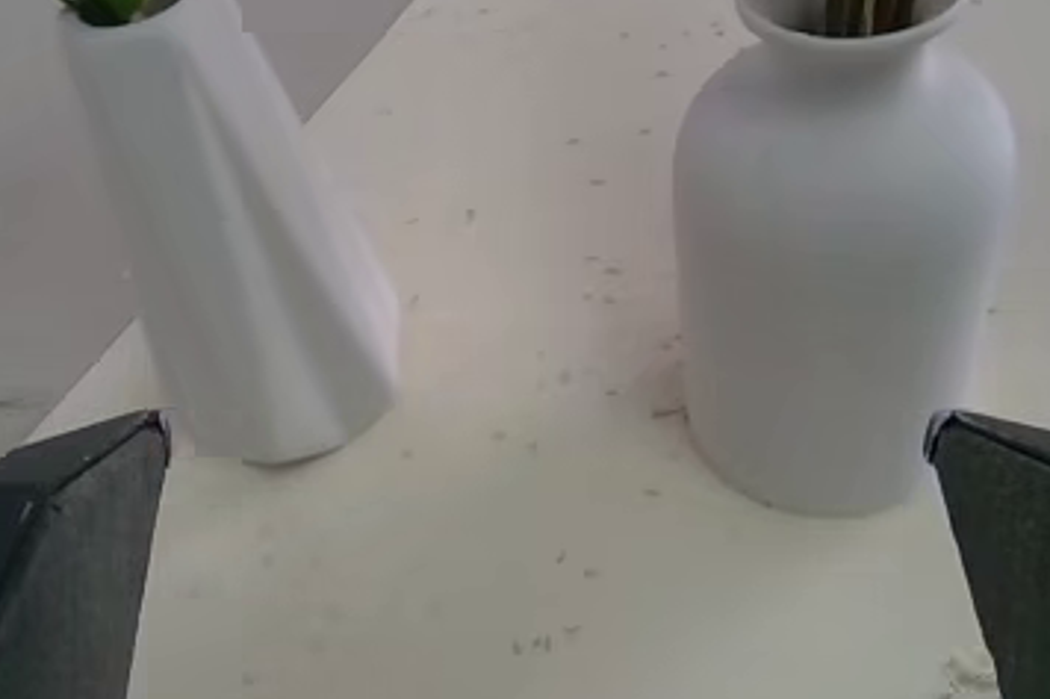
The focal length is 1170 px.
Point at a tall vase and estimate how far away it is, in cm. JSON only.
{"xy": [839, 163], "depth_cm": 23.7}
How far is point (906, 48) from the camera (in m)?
0.23
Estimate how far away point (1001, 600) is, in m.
0.09
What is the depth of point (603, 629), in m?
0.30
